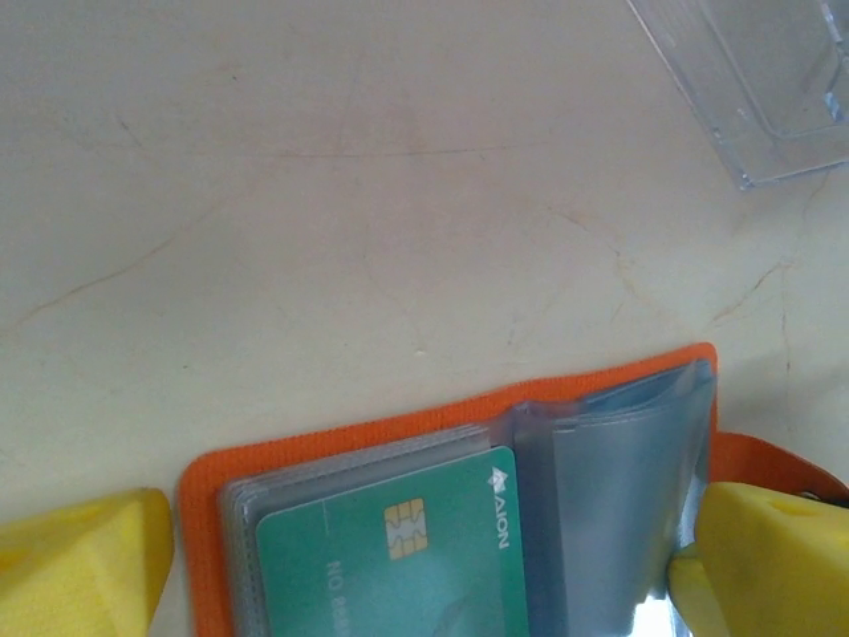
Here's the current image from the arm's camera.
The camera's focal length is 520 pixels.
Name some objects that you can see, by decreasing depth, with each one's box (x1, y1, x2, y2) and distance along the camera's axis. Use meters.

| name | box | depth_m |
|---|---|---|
| clear plastic container | [629, 0, 849, 190] | 0.158 |
| green bank card | [256, 447, 528, 637] | 0.106 |

